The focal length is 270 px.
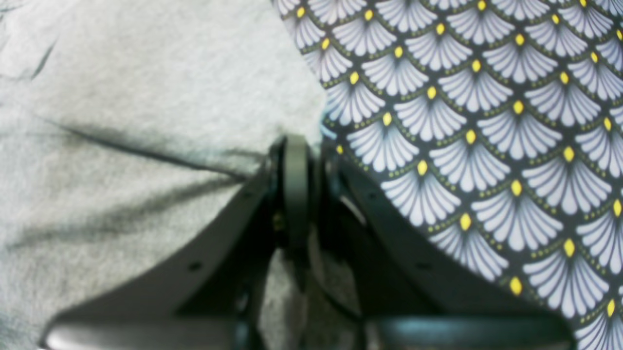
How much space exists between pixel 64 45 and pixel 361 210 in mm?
198

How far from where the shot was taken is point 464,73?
0.419 feet

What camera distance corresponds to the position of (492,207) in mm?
109

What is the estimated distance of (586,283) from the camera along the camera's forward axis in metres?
0.10

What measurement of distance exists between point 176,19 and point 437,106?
0.497 feet

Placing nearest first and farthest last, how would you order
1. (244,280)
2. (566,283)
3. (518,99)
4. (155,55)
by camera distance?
(244,280)
(566,283)
(518,99)
(155,55)

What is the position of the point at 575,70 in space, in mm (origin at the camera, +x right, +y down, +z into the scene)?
(123, -49, 123)

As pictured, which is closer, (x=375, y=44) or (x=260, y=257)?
(x=260, y=257)

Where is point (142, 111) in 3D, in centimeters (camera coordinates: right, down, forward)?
(-8.0, -3.1, 12.6)

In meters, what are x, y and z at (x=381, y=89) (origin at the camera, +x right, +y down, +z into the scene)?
(0.033, -0.041, 0.126)

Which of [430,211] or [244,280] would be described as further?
[430,211]

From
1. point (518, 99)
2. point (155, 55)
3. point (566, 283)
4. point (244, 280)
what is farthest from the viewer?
point (155, 55)

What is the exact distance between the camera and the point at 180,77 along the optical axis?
0.13m

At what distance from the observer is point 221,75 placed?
132mm

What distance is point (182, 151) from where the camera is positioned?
11.7cm

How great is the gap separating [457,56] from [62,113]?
0.19 meters

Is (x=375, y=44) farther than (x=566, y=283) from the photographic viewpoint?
Yes

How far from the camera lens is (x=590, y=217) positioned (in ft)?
0.34

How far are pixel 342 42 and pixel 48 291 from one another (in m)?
0.17

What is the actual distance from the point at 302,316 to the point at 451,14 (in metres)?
0.16

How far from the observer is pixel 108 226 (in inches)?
4.40

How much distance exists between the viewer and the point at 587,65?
123 millimetres
